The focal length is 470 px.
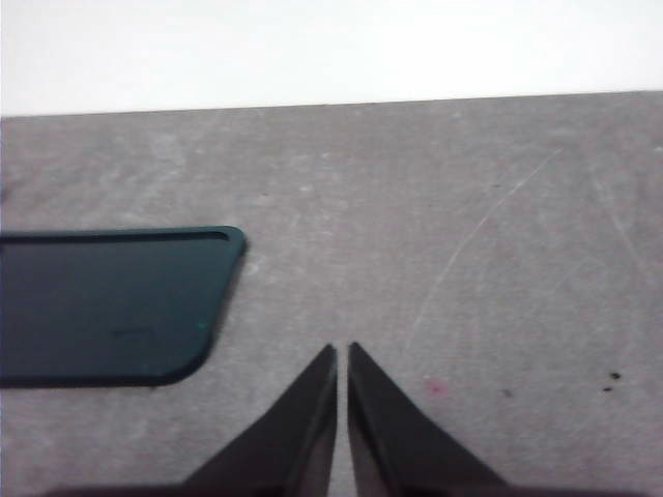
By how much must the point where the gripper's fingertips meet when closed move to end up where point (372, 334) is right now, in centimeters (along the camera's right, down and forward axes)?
(1.9, 2.5, 16.5)

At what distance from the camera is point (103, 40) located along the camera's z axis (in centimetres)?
64.3

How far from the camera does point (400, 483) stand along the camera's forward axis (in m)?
0.067

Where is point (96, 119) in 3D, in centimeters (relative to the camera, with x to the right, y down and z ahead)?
(-34.8, -18.3, 67.4)

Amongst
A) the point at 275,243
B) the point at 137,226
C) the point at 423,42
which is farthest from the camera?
the point at 423,42

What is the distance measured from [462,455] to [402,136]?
1.717 feet

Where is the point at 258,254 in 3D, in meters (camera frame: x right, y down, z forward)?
(-0.064, 0.006, 0.369)

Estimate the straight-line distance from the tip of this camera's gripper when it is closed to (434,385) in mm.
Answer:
147

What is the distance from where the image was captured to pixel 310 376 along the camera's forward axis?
10.2 centimetres

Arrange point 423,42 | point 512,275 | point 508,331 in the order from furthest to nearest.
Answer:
point 423,42 → point 512,275 → point 508,331

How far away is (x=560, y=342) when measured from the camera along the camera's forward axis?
0.275m

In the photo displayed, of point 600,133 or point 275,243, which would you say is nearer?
point 275,243

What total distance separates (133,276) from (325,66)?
0.433 meters

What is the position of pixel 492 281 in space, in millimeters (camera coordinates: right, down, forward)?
(106, 24, 325)

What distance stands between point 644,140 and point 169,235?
0.507 metres

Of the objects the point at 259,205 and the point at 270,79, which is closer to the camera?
the point at 259,205

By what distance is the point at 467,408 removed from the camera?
24.0cm

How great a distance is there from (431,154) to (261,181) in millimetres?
187

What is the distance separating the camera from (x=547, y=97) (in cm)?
66.0

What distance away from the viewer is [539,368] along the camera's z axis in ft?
0.854

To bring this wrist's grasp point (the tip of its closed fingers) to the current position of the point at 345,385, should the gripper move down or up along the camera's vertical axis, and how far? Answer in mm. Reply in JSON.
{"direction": "down", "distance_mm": 47}

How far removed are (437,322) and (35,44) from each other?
2.241ft

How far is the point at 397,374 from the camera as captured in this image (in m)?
0.261

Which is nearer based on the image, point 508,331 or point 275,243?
point 508,331

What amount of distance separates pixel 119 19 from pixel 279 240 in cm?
45.9

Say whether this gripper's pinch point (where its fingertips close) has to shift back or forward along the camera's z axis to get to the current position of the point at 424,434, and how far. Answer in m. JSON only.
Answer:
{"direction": "back", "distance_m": 0.045}

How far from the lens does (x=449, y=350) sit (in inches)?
10.79
